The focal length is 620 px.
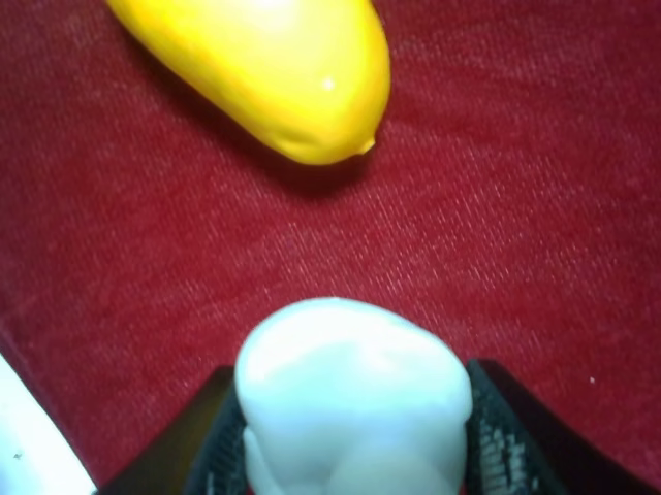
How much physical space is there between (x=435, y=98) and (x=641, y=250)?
0.336 feet

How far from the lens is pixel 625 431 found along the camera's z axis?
26.3 cm

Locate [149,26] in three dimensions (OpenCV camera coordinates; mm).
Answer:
(-53, -66, 186)

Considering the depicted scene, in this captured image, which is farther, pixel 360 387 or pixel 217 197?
pixel 217 197

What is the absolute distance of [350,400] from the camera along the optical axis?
0.346ft

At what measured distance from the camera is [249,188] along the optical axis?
0.793 feet

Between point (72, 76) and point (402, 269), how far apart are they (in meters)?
0.14

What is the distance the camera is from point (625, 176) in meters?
0.24

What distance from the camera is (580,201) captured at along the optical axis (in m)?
0.24

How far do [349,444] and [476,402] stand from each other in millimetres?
25

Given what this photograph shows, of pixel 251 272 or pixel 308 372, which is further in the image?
pixel 251 272

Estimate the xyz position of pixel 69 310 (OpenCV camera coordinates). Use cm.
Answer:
(-10.3, 2.4, 24.9)

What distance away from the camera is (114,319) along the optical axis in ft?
0.82

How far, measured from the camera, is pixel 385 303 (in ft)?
0.82

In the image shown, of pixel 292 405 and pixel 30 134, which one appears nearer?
pixel 292 405

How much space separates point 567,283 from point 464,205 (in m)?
0.05

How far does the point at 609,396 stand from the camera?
0.853 feet

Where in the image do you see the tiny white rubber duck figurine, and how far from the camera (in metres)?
(352, 402), 0.105 metres
